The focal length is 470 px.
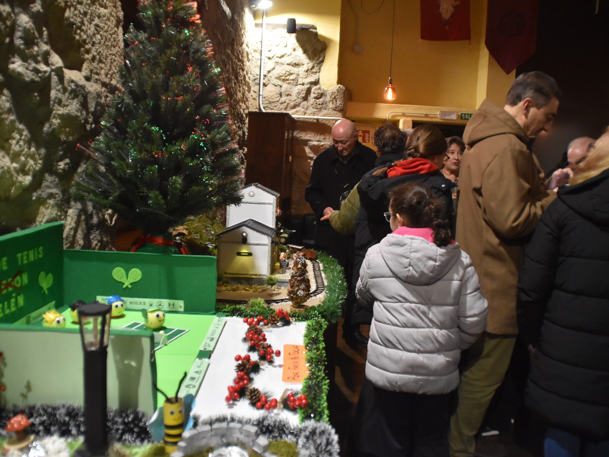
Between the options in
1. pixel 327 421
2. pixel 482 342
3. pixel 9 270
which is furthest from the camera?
pixel 482 342

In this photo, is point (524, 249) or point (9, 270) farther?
point (524, 249)

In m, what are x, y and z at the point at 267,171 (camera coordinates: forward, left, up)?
(5.10, 0.39, 0.61)

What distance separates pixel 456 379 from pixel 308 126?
4625 mm

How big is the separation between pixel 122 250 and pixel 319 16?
4504mm

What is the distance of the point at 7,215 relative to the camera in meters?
1.47

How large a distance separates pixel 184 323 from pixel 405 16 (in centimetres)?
633

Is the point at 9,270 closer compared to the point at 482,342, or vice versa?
the point at 9,270

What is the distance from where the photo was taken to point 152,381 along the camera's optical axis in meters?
1.06

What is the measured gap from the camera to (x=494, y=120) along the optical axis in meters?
1.80

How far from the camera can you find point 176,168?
1.64 meters

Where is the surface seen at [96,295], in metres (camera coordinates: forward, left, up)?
(1.71, 0.74, -0.24)

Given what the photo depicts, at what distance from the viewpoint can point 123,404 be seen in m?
1.08

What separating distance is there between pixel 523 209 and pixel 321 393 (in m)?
1.03

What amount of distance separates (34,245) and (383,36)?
244 inches

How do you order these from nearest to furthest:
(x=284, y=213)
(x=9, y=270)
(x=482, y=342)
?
1. (x=9, y=270)
2. (x=482, y=342)
3. (x=284, y=213)

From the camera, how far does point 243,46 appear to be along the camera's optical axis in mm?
5140

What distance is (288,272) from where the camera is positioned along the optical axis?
2435 mm

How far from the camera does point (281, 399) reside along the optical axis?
1.19m

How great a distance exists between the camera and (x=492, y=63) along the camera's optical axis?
20.9ft

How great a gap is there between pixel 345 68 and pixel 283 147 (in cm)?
226

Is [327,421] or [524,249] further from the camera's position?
[524,249]

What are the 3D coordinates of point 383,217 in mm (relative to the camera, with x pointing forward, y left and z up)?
(2269, -382, 52)
